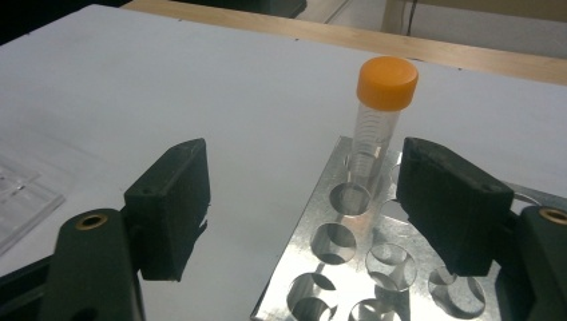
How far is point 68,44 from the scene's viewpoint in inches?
16.44

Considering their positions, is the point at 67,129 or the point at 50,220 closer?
the point at 50,220

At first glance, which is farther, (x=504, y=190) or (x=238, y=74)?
(x=238, y=74)

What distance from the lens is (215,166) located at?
0.248 metres

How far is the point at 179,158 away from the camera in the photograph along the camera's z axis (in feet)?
0.274

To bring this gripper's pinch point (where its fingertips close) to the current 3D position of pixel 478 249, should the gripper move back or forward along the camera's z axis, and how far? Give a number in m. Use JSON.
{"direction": "back", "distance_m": 0.040}

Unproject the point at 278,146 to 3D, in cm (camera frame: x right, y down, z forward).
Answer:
(-0.4, -1.2, 26.0)

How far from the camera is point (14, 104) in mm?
323

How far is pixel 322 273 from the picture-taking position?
4.37 inches

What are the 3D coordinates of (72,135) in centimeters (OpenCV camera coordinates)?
(-20.7, -2.4, 28.4)

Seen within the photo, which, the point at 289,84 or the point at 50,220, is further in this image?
the point at 289,84

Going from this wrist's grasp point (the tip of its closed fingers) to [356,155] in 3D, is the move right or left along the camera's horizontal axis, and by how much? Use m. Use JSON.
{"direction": "right", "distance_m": 0.026}

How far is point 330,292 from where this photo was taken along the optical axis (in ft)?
0.348

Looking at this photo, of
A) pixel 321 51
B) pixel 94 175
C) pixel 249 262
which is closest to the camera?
pixel 249 262

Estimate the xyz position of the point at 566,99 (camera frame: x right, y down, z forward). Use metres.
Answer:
(0.277, -0.059, 0.283)

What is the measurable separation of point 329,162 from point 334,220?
33 mm

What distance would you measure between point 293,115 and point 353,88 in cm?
7.7

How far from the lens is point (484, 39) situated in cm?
171.7

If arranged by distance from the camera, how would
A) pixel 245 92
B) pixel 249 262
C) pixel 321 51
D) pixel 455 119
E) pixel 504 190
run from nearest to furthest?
pixel 504 190 < pixel 249 262 < pixel 455 119 < pixel 245 92 < pixel 321 51

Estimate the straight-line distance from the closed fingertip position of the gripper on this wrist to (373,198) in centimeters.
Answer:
3.9

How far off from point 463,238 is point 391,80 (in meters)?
0.056

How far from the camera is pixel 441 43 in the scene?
40.5 centimetres

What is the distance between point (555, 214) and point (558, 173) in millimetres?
222

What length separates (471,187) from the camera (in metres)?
0.069

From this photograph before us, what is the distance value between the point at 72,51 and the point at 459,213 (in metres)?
0.500

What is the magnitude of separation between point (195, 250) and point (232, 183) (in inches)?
2.33

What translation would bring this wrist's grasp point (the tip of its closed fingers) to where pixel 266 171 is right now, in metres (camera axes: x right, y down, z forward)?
(-0.022, 0.003, 0.129)
